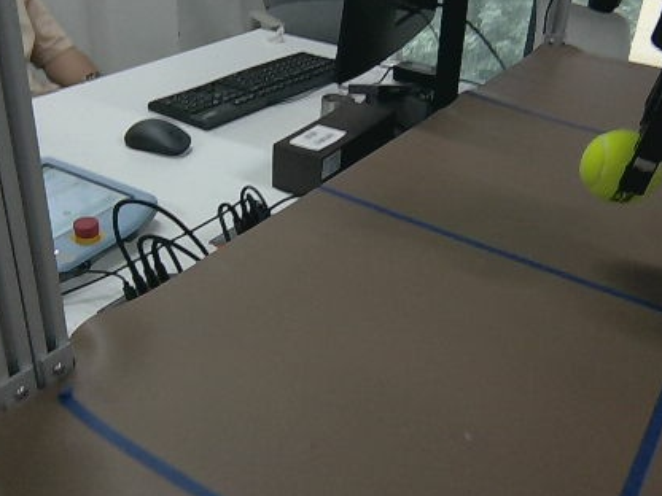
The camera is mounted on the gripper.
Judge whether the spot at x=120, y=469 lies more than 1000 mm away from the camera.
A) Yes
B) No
B
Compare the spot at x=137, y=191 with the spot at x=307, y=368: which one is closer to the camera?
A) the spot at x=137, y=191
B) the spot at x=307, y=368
B
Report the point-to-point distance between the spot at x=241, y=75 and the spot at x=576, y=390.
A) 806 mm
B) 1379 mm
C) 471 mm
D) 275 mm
A
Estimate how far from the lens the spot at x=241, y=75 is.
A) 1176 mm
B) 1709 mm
A
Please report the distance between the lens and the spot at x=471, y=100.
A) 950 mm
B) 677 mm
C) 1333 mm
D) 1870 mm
A
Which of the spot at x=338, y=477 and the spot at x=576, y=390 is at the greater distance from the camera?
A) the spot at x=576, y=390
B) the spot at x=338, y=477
A
